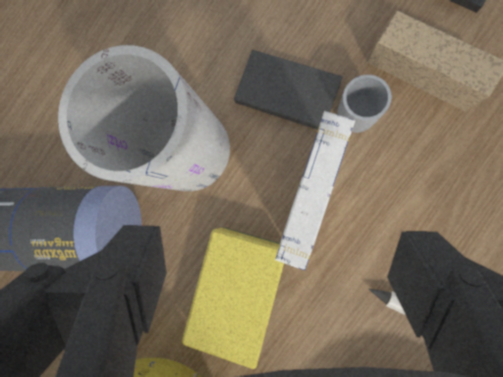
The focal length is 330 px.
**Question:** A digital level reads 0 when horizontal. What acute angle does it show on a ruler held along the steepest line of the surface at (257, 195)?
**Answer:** 0 deg

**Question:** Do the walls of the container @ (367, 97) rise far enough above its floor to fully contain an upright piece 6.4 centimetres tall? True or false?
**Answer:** false

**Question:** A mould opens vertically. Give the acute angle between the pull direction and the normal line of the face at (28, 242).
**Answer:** 13 deg

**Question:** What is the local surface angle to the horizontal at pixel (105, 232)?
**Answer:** 90 deg

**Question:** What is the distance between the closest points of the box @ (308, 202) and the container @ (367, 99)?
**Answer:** 2.4 centimetres

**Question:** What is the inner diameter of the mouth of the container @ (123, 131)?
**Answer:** 6.1 centimetres

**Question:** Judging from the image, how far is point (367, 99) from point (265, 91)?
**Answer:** 7.8 centimetres

